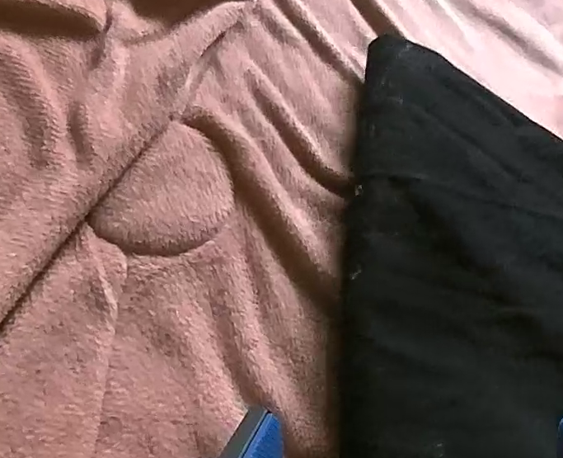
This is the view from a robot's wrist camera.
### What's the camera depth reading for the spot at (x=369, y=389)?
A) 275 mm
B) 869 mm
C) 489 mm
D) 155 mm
D) 155 mm

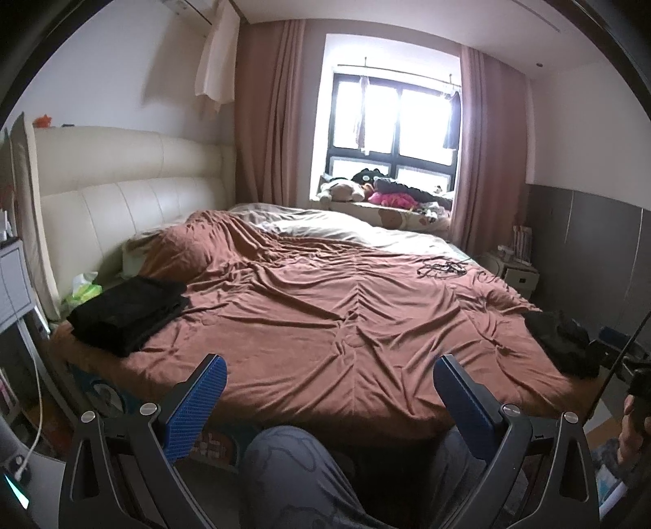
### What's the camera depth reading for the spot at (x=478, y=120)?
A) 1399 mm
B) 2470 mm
A) 1399 mm

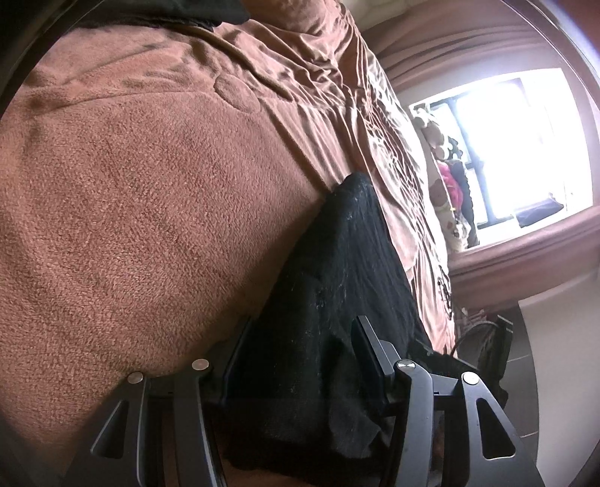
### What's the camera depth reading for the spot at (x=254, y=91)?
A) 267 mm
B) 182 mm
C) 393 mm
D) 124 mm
B) 182 mm

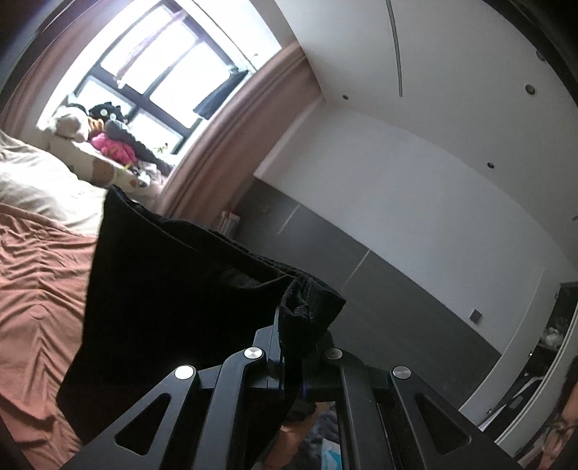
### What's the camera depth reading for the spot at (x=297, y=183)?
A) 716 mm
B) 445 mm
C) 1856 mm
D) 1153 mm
C) 1856 mm

